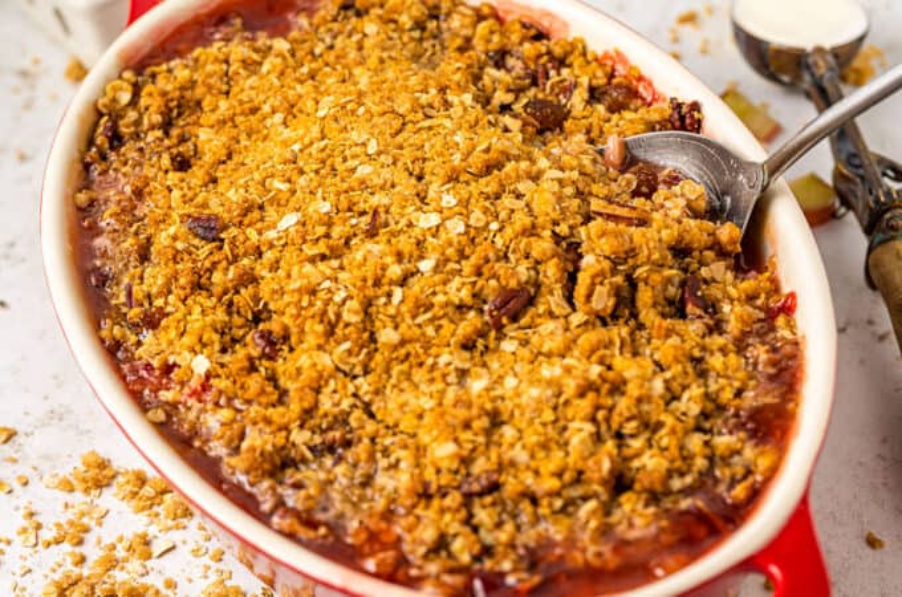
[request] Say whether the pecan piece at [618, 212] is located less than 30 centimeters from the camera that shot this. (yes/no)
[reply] no
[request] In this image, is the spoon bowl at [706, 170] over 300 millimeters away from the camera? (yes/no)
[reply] yes
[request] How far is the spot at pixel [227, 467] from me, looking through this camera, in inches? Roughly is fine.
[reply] approx. 22 inches
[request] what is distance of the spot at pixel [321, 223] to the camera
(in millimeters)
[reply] approx. 584 millimeters
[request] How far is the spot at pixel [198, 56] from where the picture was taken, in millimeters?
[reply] approx. 659 millimeters
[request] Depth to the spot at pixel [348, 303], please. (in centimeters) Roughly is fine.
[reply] approx. 56 centimeters
